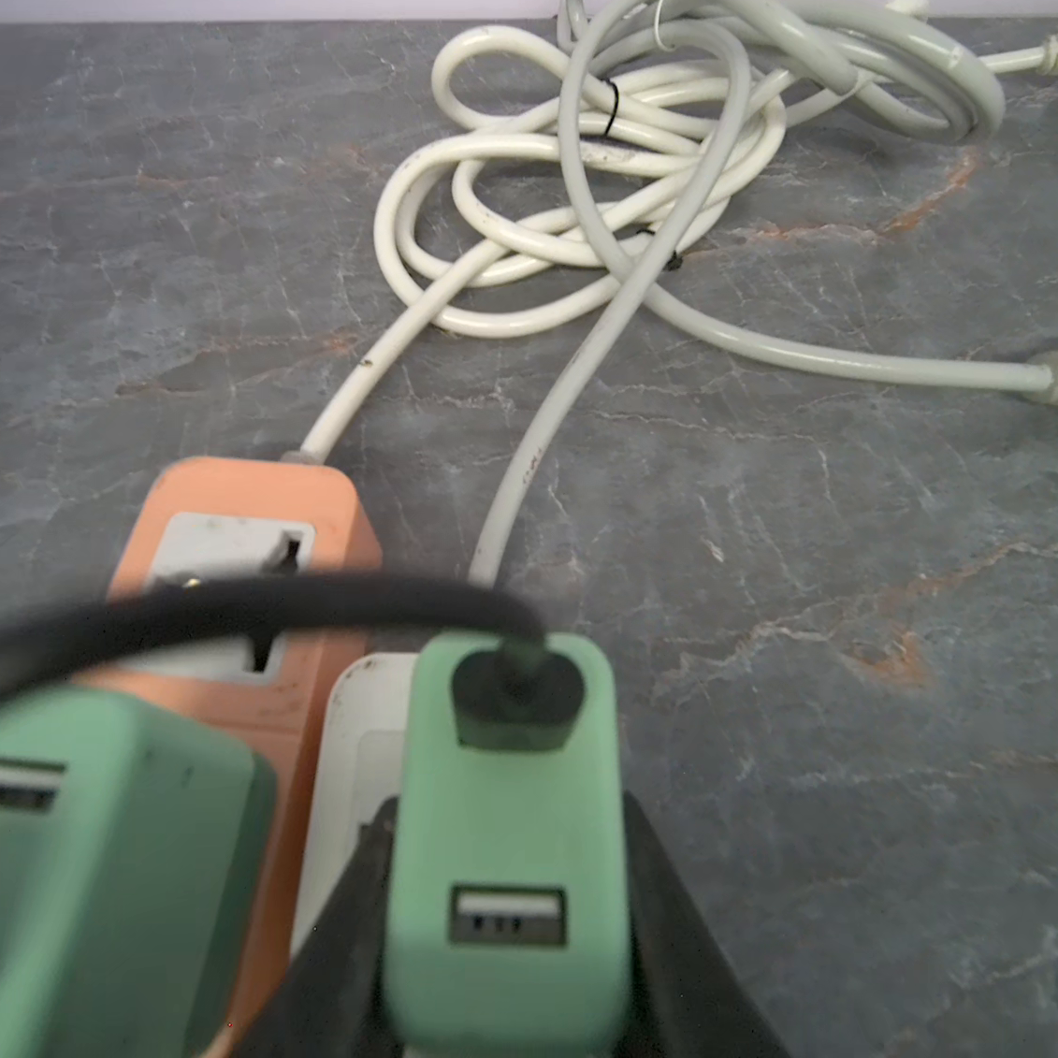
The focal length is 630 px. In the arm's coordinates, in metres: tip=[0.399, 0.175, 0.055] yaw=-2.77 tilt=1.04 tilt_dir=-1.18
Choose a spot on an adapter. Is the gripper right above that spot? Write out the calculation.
Adapter: at (505, 869)
Where the gripper would land: (503, 840)
Error right in the image ~ 0.001 m
Error up in the image ~ -0.005 m
Image right, in the arm's axes = (cos(yaw), sin(yaw)) = (cos(-2.77), sin(-2.77)) = (-0.932, -0.363)
Image up, in the arm's axes = (-sin(yaw), cos(yaw)) = (0.363, -0.932)
Move = error right * image right + error up * image up = 0.001 * (-0.932, -0.363) + (-0.005) * (0.363, -0.932) = (-0.003, 0.004) m
Goal = tip + move = (0.399, 0.175) + (-0.003, 0.004) = (0.396, 0.179) m
Length of the move = sqrt((-0.003)**2 + 0.004**2) = 0.005 m
Lined up (within 0.02 m)? 0.005 < 0.02, so yes
